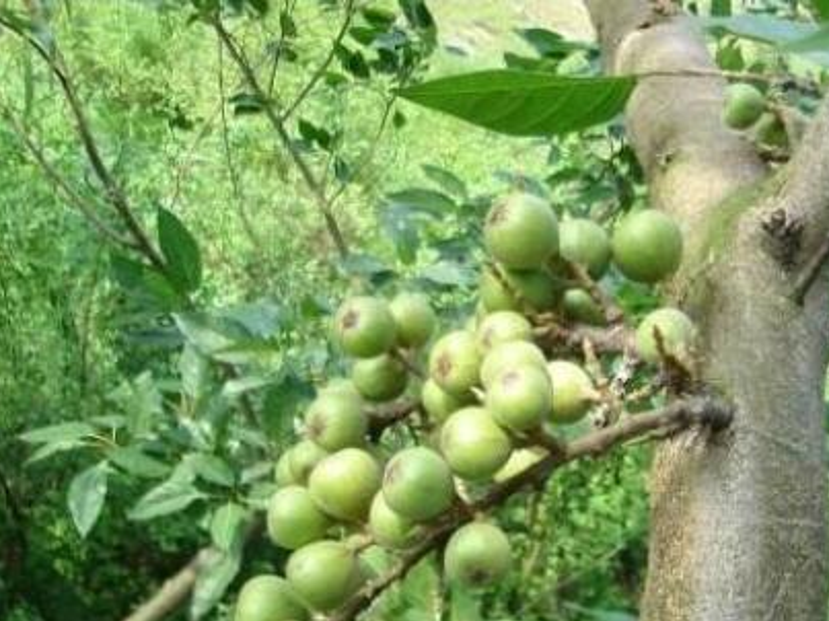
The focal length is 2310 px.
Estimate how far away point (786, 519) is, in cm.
88.7
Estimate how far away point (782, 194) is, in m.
0.968
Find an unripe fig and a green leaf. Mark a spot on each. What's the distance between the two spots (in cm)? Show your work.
Unripe fig: pixel (519, 290), depth ≈ 97.2 cm
Green leaf: pixel (525, 99), depth ≈ 89.5 cm
Difference across the image ≈ 7.0 cm
Depth difference = 97.2 - 89.5 = 7.7 cm
Distance = √(difference across the image² + depth difference²) = √(7.0² + 7.7²) = 10.4 cm
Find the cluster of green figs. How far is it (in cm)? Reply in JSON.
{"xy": [455, 432], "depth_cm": 90.3}
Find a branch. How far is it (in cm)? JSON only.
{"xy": [527, 480], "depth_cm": 90.0}
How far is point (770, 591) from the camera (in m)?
0.869
